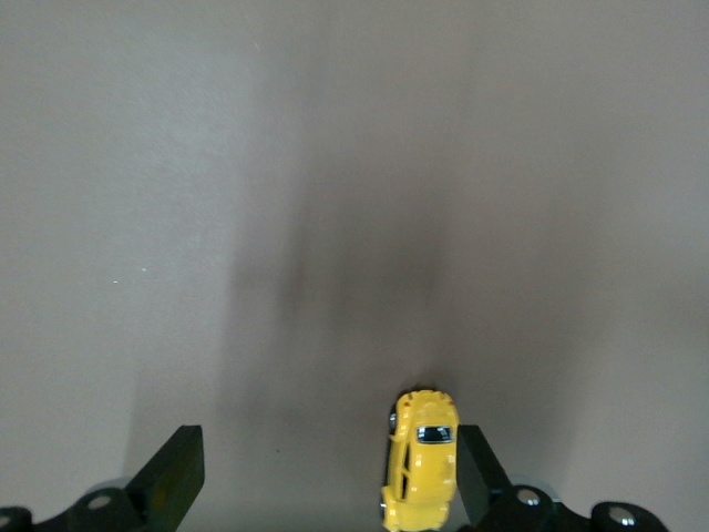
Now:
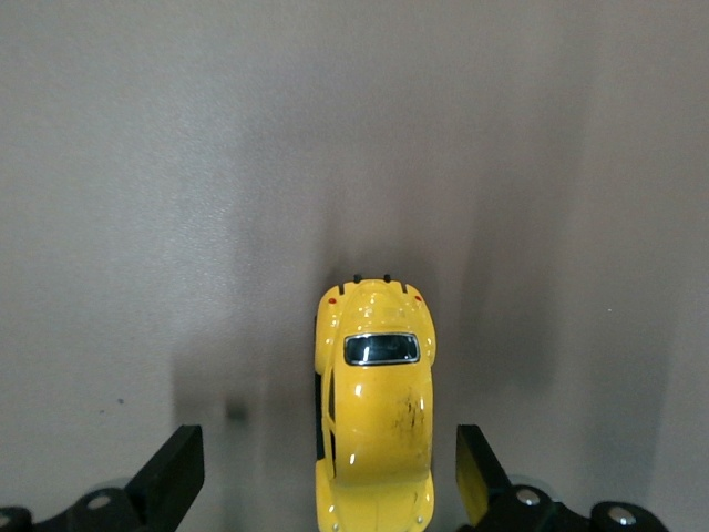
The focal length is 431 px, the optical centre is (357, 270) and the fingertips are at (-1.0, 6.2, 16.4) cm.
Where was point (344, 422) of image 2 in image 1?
[414, 472]
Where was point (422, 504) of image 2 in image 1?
[440, 512]
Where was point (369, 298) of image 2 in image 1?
[427, 405]
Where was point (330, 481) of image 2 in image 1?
[396, 500]
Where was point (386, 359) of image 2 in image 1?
[439, 439]
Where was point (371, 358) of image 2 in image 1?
[432, 439]
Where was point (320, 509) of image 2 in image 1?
[387, 514]
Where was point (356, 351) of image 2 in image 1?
[424, 435]
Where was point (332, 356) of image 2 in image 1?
[408, 436]
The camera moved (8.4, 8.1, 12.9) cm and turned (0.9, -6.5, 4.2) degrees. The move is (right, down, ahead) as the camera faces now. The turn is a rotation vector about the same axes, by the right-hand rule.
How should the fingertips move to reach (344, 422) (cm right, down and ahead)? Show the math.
Match in image 1: (414, 472)
Lens distortion: small
Without the rotation = (414, 472) rotated by (-0.9, 6.5, -4.2) degrees = (481, 479)
Shift in x = 481 - 344 = 137 px
Pixels from centre = 481 - 357 = 124 px
Depth = (focal length * move right - pixels from centre * move ahead) / shift = (431 * 8.4 - 124 * 12.9) / 137 = (3620.4 - 1599.6) / 137 = 2020.8 / 137 = 14.8 cm
Right of the camera = (x - centre x) * depth / focal length = (344 - 357) * 14.8 / 431 = -0.4 cm
Down from the camera = (y - centre y) * depth / focal length = (422 - 270) * 14.8 / 431 = 5.2 cm
Offset = (right, down, depth) - fingertips = (-0.4, 5.2, 14.8) - (-1.0, 6.2, 16.4) = (0.6, -1.0, -1.6) cm
Is that point where the fingertips would close? maybe
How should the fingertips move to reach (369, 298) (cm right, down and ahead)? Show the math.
Match in image 1: (427, 405)
Lens distortion: small
Without the rotation = (427, 405) rotated by (-0.9, 6.5, -4.2) degrees = (489, 409)
Shift in x = 489 - 369 = 120 px
Pixels from centre = 489 - 357 = 132 px
Depth = (focal length * move right - pixels from centre * move ahead) / shift = (431 * 8.4 - 132 * 12.9) / 120 = (3620.4 - 1702.8) / 120 = 1917.6 / 120 = 16.0 cm
Right of the camera = (x - centre x) * depth / focal length = (369 - 357) * 16.0 / 431 = 0.4 cm
Down from the camera = (y - centre y) * depth / focal length = (298 - 270) * 16.0 / 431 = 1.0 cm
Offset = (right, down, depth) - fingertips = (0.4, 1.0, 16.0) - (-1.0, 6.2, 16.4) = (1.4, -5.2, -0.4) cm
Is that point where the fingertips would close? no
